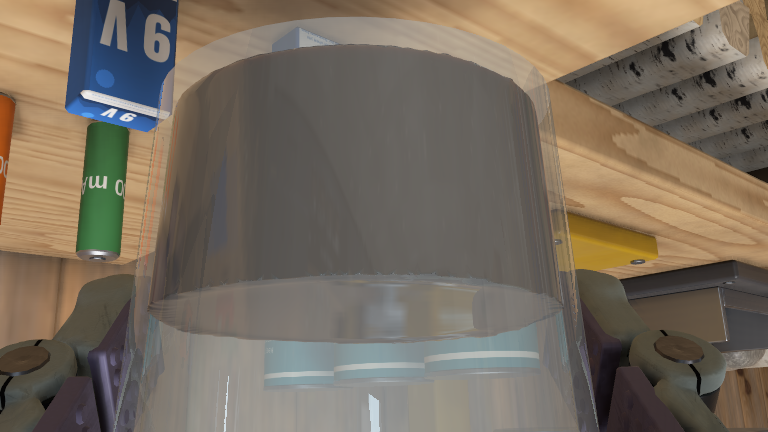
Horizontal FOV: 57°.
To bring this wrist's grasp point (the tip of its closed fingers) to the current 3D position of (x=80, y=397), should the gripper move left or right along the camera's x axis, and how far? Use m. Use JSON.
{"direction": "left", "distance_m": 0.040}

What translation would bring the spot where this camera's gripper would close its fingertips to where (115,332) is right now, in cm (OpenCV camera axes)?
(-4.1, -0.6, -1.6)

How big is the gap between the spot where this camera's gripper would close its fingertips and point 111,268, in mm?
537

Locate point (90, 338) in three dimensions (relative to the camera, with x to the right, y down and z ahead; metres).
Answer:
(-0.049, 0.021, 0.118)

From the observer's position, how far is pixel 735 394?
4.634 feet

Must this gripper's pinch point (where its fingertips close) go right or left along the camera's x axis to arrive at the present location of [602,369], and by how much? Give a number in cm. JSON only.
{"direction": "right", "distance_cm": 4.3}

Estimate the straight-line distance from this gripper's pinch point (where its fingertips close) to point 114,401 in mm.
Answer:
45

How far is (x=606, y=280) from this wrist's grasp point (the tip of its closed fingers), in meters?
0.05

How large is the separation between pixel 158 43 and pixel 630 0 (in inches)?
6.20

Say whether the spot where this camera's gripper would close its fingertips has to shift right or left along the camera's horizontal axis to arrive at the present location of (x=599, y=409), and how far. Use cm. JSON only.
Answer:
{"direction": "right", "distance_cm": 4.4}

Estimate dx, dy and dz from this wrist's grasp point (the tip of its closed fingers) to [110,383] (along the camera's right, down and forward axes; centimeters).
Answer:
(-4.1, 0.2, -1.9)

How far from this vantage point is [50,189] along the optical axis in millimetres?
418

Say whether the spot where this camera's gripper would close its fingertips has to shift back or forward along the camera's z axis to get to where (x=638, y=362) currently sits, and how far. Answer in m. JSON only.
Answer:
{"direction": "back", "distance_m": 0.022}

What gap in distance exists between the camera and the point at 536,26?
0.26 m

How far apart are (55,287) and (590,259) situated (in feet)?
1.44

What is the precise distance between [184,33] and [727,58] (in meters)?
0.77

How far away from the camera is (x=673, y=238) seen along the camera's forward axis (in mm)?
585

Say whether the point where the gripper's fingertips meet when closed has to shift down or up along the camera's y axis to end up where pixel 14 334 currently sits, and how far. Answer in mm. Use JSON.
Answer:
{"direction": "down", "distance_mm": 68}

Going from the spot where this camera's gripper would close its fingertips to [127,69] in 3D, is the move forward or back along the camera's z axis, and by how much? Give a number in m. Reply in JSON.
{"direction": "forward", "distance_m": 0.064}

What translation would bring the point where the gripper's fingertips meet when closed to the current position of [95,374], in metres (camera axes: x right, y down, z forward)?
(-0.043, 0.001, -0.021)
